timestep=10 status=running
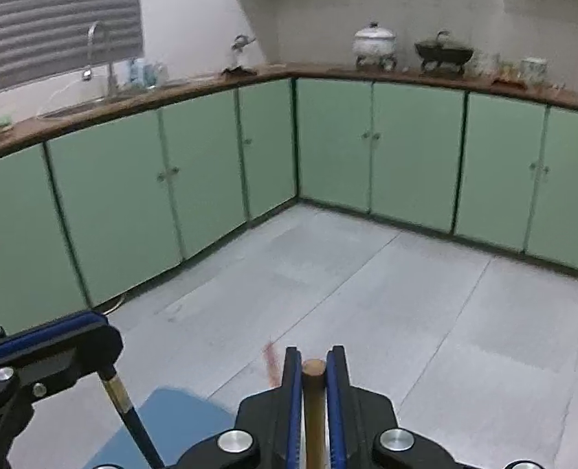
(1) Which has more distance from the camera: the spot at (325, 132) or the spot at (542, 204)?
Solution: The spot at (325, 132).
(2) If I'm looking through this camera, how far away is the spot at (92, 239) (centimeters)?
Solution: Roughly 149 centimeters.
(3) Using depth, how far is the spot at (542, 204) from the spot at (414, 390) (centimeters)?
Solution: Roughly 105 centimeters.
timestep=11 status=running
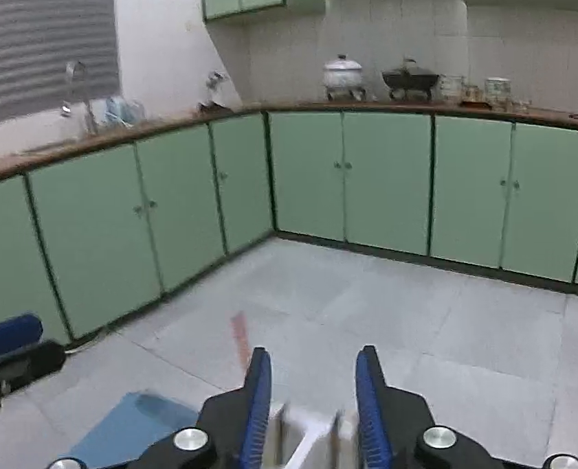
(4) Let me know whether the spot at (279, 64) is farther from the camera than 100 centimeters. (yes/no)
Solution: Yes.
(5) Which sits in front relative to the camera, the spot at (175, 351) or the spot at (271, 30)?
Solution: The spot at (175, 351).
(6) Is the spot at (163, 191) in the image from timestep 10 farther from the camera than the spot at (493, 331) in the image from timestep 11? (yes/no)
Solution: Yes.
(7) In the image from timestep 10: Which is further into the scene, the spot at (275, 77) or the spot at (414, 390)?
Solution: The spot at (275, 77).
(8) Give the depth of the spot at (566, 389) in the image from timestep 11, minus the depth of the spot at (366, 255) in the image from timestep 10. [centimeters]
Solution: -84 centimeters.
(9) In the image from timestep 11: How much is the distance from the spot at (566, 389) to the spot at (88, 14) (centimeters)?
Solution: Roughly 267 centimeters.
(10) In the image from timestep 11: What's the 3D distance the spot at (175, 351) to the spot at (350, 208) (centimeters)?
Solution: Roughly 116 centimeters.
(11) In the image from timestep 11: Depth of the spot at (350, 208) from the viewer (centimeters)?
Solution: Roughly 220 centimeters.
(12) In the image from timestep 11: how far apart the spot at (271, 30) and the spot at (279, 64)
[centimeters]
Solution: Roughly 26 centimeters.
